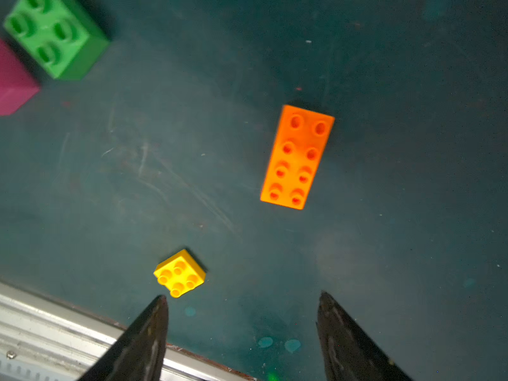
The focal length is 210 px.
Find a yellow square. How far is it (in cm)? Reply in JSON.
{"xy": [179, 273], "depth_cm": 18.4}
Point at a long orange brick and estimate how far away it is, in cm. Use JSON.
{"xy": [297, 156], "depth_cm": 14.2}
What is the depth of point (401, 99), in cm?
14.1
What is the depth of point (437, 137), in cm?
14.8
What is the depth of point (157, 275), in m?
0.188
